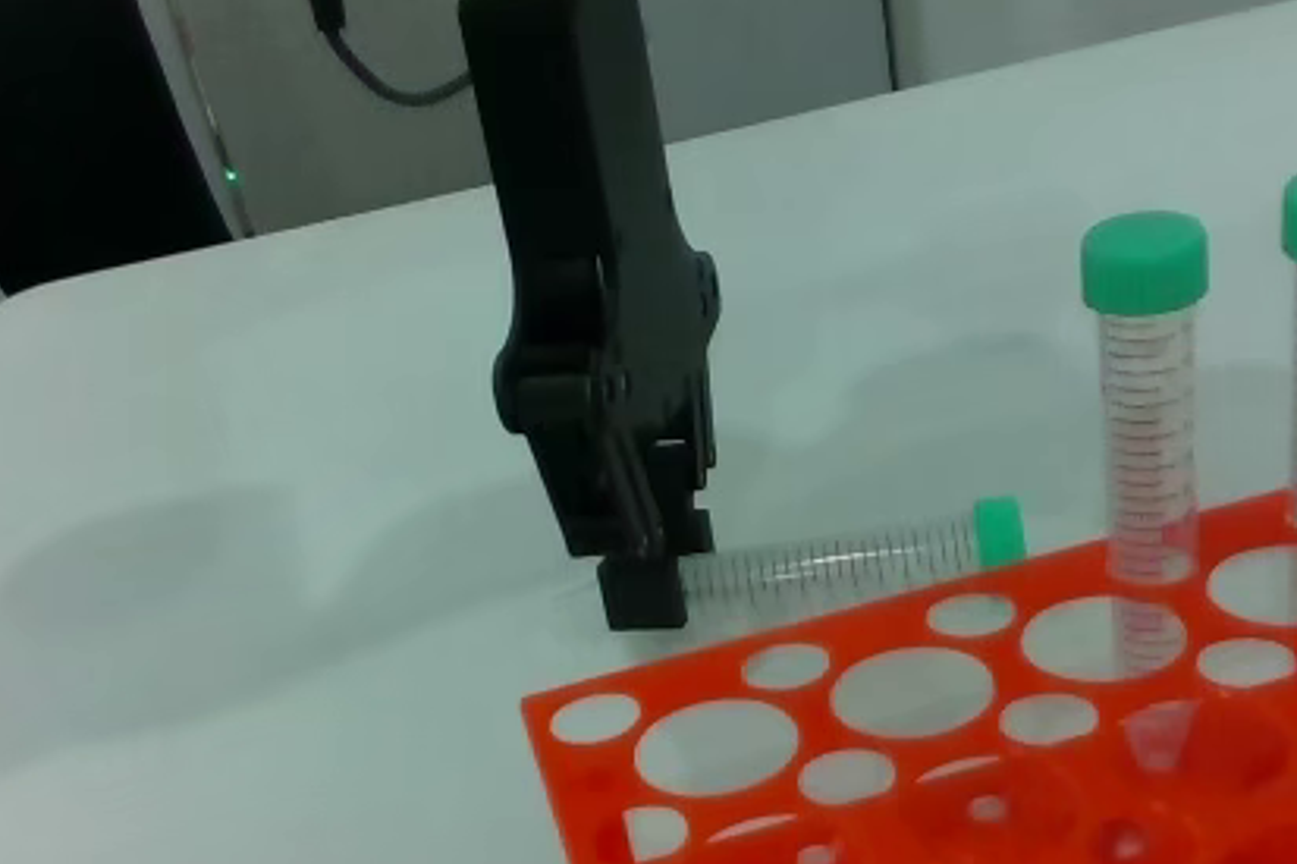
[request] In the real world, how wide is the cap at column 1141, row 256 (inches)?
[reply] 0.9
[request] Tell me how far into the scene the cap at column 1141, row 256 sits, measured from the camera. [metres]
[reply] 0.336
